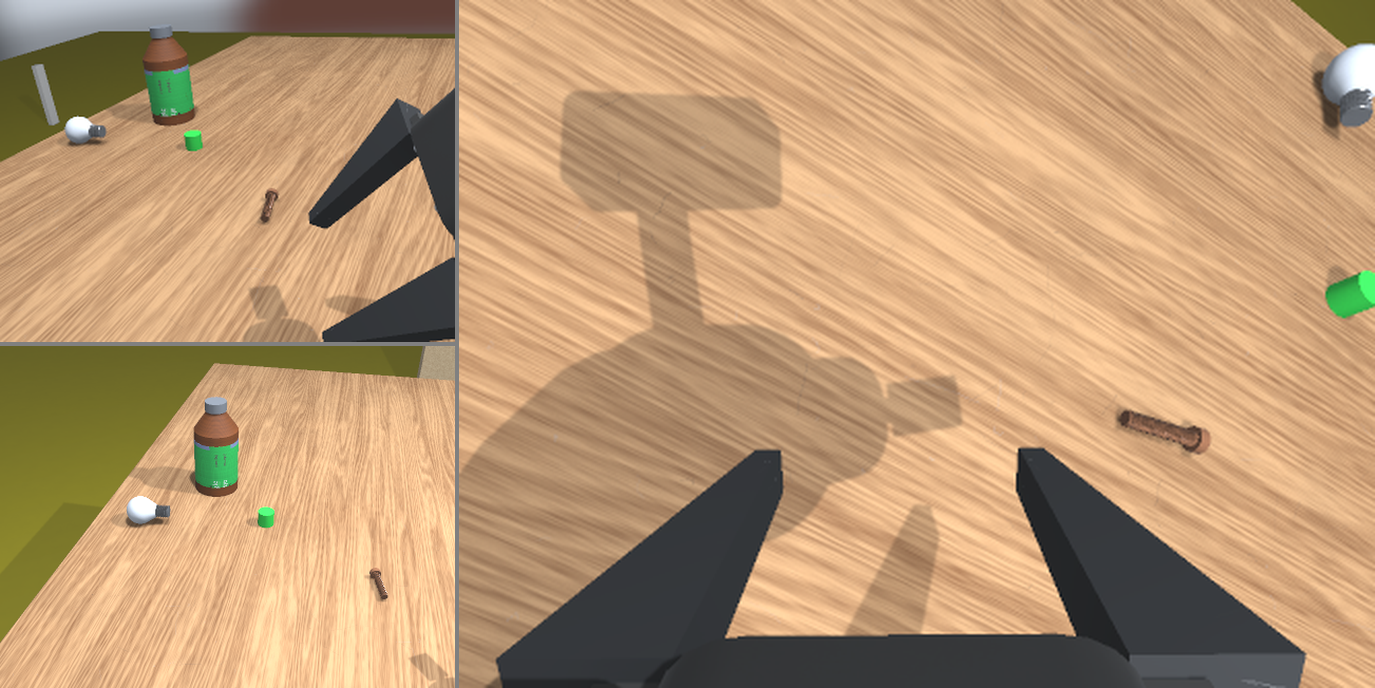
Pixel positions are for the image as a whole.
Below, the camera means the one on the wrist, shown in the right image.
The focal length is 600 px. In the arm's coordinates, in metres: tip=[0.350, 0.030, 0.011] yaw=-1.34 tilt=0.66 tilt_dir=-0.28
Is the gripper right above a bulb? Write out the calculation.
Bulb: pixel (1357, 81)
Spot straight below the gripper: (853, 488)
Gap right in the picture ≈ 0.326 m
Gap up in the picture ≈ 0.270 m
Picture right, in the arm's axes = (cos(yaw), sin(yaw)) = (cos(-1.34), sin(-1.34)) = (0.229, -0.973)
Picture up, in the arm's axes = (-sin(yaw), cos(yaw)) = (0.973, 0.229)
Move = gap right * picture right + gap up * picture up = 0.326 * (0.229, -0.973) + 0.270 * (0.973, 0.229) = (0.337, -0.255) m
Target = tip + move = (0.350, 0.030) + (0.337, -0.255) = (0.687, -0.225) m
Length of the move = sqrt(0.337^2 + (-0.255)^2) = 0.423 m
Lined up (within 0.02 m)? 0.423 >= 0.02, so no
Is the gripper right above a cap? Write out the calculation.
Cap: pixel (1355, 294)
Spot straight below the gripper: (853, 488)
Gap right in the picture ≈ 0.291 m
Gap up in the picture ≈ 0.119 m
Picture right, in the arm's axes = (cos(yaw), sin(yaw)) = (cos(-1.34), sin(-1.34)) = (0.229, -0.973)
Picture up, in the arm's axes = (-sin(yaw), cos(yaw)) = (0.973, 0.229)
Move = gap right * picture right + gap up * picture up = 0.291 * (0.229, -0.973) + 0.119 * (0.973, 0.229) = (0.182, -0.256) m
Target = tip + move = (0.350, 0.030) + (0.182, -0.256) = (0.532, -0.226) m
Length of the move = sqrt(0.182^2 + (-0.256)^2) = 0.314 m
Lined up (within 0.02 m)? 0.314 >= 0.02, so no
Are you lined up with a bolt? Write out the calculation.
Bolt: pixel (1167, 432)
Spot straight below the gripper: (853, 488)
Gap right in the picture ≈ 0.147 m
Gap up in the picture ≈ 0.029 m
Picture right, in the arm's axes = (cos(yaw), sin(yaw)) = (cos(-1.34), sin(-1.34)) = (0.229, -0.973)
Picture up, in the arm's axes = (-sin(yaw), cos(yaw)) = (0.973, 0.229)
Move = gap right * picture right + gap up * picture up = 0.147 * (0.229, -0.973) + 0.029 * (0.973, 0.229) = (0.062, -0.136) m
Target = tip + move = (0.350, 0.030) + (0.062, -0.136) = (0.412, -0.106) m
Length of the move = sqrt(0.062^2 + (-0.136)^2) = 0.149 m
Lined up (within 0.02 m)? 0.149 >= 0.02, so no
